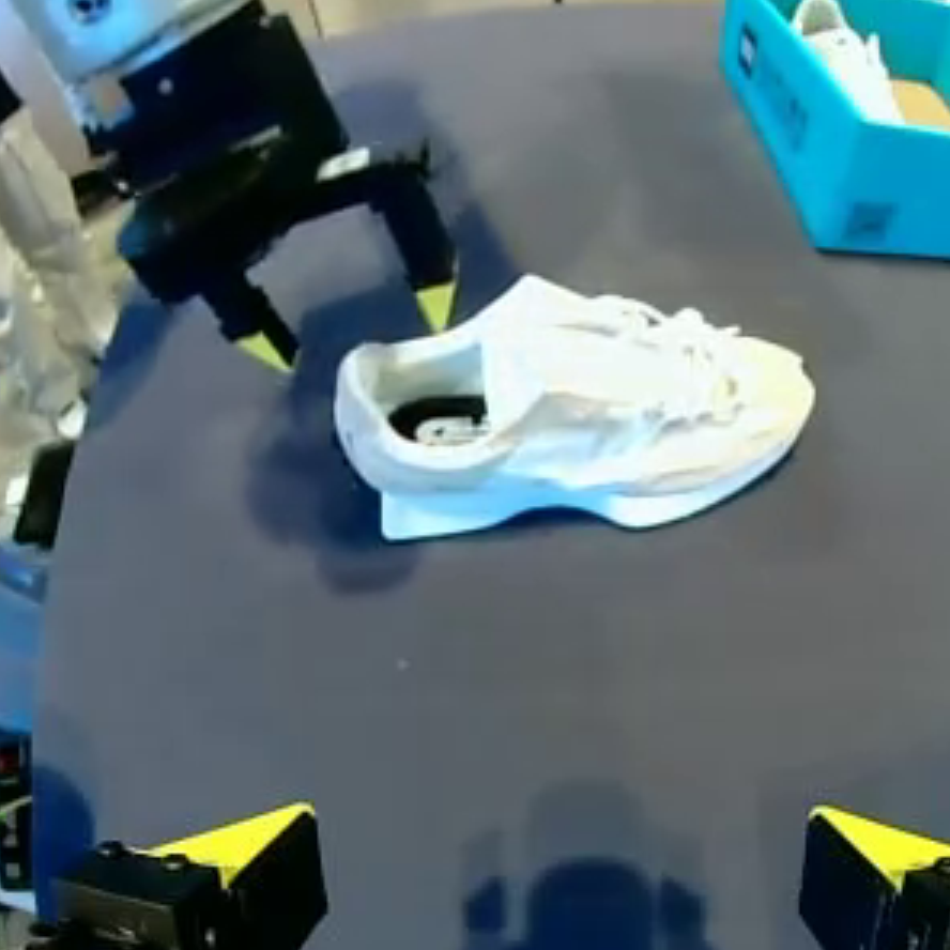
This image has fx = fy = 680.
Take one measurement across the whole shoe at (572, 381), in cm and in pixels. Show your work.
Real span ≈ 12.8 cm
Endpoints: (568, 291), (580, 512)
Span in the image = √((580 - 568)² + (512 - 291)²) = 221 px
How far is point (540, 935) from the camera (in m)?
0.334
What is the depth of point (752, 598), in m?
0.397
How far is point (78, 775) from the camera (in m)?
0.367
